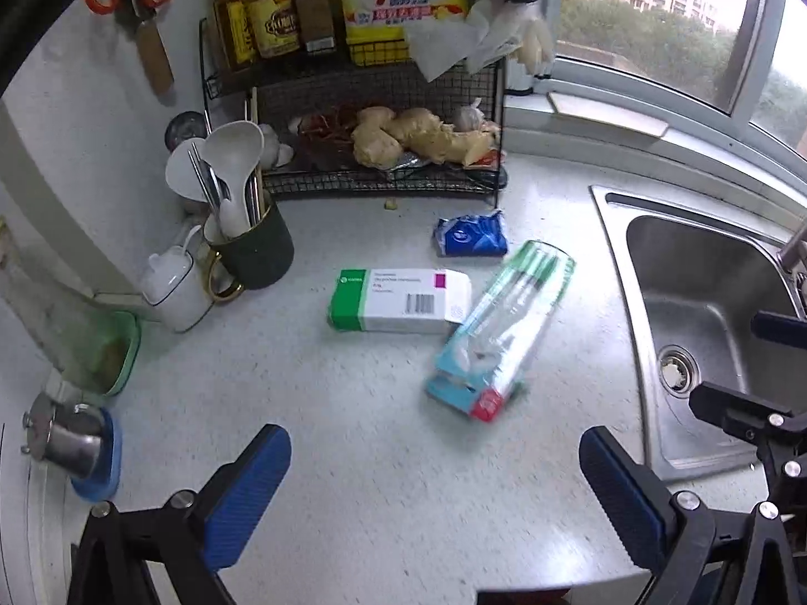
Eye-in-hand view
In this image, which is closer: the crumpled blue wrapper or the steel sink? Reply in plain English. Looking at the crumpled blue wrapper and the steel sink, the camera sits closer to the crumpled blue wrapper.
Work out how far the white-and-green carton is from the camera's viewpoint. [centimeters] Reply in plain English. The scene depth at the white-and-green carton is 32.0 cm.
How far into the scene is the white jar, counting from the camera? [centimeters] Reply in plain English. The camera is separated from the white jar by 29.3 cm.
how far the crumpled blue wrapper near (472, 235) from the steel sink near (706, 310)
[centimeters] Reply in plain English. The 3D distance between the crumpled blue wrapper and the steel sink comes to 56.1 cm.
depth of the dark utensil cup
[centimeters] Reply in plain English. Judging by eye, the dark utensil cup is 31.7 cm from the camera.
